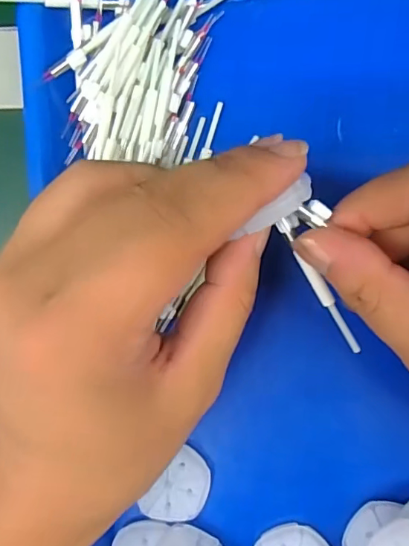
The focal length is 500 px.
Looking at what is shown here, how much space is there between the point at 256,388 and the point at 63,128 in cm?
15.6

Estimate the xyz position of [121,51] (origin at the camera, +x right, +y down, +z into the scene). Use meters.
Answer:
(-0.036, -0.097, 0.220)

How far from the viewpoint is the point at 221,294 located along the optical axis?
165 mm

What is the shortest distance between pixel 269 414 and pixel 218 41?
18.3 cm

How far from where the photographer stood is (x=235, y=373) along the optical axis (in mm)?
254

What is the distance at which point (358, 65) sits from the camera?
24.4cm

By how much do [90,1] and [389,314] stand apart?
0.603ft

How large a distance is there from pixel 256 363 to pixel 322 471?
61 millimetres

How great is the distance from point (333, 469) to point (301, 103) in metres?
0.180

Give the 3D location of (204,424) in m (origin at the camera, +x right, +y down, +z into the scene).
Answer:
(0.000, 0.075, 0.251)

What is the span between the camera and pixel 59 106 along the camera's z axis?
0.228m

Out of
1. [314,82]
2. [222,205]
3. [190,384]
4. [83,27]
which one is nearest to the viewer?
[222,205]

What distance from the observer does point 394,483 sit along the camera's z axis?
0.237 m

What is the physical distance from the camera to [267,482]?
9.82 inches

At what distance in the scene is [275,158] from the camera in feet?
0.489

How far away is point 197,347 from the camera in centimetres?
16.3

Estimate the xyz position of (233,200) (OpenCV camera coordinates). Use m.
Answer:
(0.008, -0.020, 0.138)

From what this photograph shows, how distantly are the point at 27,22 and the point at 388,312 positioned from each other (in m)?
0.192

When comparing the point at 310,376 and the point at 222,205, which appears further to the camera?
the point at 310,376

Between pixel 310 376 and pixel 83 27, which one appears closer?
pixel 83 27

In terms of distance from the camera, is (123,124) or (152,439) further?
(123,124)

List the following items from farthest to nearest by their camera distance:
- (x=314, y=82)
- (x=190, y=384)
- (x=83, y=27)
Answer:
(x=314, y=82) → (x=83, y=27) → (x=190, y=384)

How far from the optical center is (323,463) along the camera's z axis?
0.248 metres
